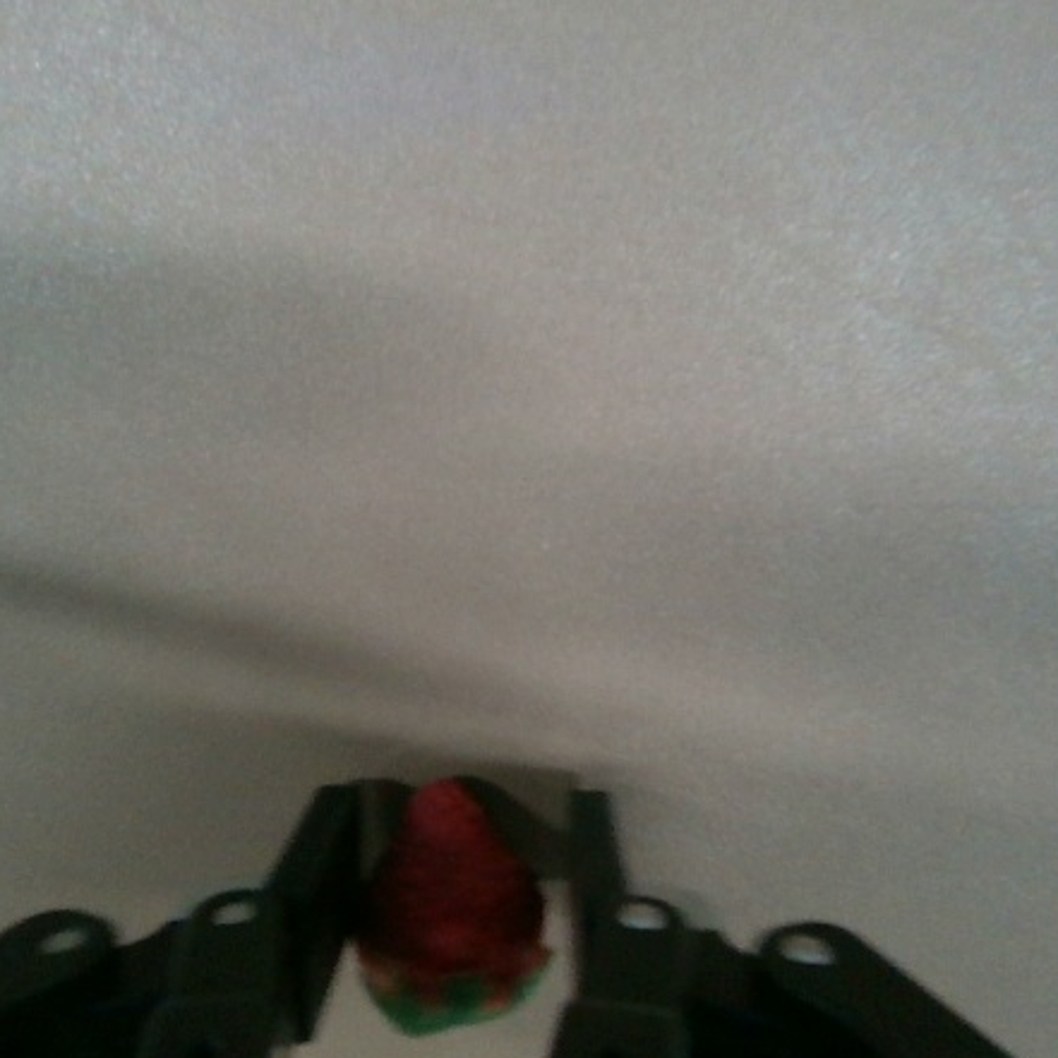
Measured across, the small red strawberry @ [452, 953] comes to 29 mm.
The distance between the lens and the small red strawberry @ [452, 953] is 139 mm.
